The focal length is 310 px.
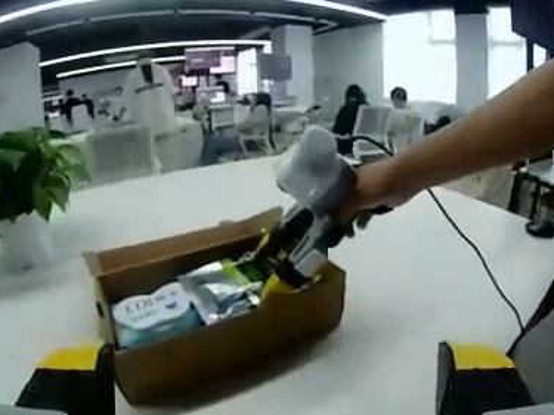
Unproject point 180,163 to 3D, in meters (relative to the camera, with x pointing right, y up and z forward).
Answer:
(-0.974, 0.454, 3.069)

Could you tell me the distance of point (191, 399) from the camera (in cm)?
28.9

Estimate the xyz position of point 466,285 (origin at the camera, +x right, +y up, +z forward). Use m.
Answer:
(0.325, -0.132, 0.456)

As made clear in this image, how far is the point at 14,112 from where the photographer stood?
3.661 meters

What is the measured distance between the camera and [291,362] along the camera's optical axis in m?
0.343

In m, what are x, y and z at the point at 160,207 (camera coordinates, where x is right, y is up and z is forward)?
(-0.327, 0.001, 0.839)

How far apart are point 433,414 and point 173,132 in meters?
3.009

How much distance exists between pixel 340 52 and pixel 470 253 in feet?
22.710

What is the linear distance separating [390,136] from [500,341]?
10.909 ft

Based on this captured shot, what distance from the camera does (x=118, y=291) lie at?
37.6 centimetres

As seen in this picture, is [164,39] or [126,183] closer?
[126,183]

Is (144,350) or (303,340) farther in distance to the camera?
(303,340)

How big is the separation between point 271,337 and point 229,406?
95mm

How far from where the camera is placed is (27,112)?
397.4 centimetres

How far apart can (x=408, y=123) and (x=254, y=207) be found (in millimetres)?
3216

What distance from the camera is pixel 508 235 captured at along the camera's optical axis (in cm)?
60.3

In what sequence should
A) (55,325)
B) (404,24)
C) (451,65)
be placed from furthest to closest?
(404,24), (451,65), (55,325)

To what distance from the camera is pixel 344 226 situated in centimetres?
33.6

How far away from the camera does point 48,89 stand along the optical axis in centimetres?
497.9

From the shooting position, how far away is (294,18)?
5.890 metres

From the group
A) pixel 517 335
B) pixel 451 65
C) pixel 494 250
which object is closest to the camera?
pixel 517 335

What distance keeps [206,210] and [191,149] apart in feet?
8.449

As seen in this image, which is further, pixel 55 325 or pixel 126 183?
pixel 126 183
